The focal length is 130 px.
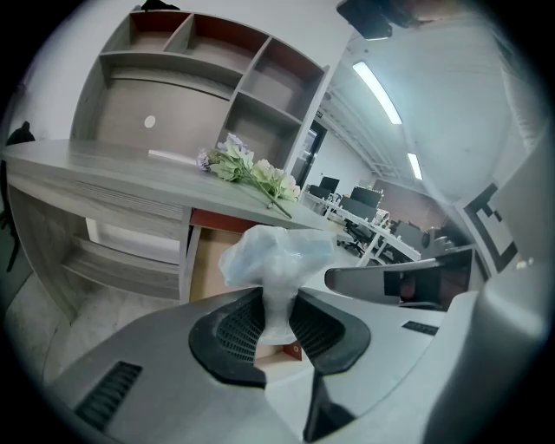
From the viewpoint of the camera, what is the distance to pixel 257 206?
0.551 ft

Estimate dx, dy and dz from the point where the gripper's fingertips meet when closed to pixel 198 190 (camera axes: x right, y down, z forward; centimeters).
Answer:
(-10.0, -8.9, 2.7)

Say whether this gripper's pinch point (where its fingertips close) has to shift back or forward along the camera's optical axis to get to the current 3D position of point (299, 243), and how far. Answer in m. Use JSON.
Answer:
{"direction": "back", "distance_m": 0.020}

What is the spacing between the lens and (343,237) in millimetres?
227

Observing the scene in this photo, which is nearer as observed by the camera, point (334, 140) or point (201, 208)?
point (201, 208)

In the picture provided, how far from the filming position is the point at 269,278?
0.272 ft

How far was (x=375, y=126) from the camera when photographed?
2.087 meters

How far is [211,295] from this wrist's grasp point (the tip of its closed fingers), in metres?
0.156

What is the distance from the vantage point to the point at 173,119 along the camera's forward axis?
1.108 ft

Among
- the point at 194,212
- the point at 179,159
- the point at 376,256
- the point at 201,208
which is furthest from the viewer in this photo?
the point at 376,256

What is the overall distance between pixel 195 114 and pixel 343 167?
4.305 meters

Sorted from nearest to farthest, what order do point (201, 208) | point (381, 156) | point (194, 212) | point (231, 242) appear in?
point (201, 208) < point (194, 212) < point (231, 242) < point (381, 156)

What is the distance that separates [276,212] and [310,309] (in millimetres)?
133

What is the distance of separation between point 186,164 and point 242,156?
0.178 meters

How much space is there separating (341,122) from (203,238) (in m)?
3.975

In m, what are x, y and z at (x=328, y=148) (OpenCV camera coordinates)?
(1.462, -2.056, 3.285)

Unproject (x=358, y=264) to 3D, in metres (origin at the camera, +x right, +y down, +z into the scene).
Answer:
(1.356, 0.717, 1.897)

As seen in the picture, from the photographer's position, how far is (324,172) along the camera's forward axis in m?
3.550

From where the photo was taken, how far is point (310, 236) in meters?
0.091

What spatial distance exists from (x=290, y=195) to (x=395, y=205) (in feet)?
16.945

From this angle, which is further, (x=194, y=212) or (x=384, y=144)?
(x=384, y=144)

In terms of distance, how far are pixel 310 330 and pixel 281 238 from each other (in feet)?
0.216

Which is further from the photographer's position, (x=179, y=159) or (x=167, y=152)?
(x=167, y=152)

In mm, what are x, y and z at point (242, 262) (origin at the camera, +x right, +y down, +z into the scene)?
(-25, 31, 92)

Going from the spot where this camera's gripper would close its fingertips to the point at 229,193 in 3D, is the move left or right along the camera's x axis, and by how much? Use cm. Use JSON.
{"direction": "left", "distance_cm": 7.5}

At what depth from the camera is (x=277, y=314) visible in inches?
3.37

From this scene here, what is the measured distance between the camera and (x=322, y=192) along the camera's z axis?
3.007m
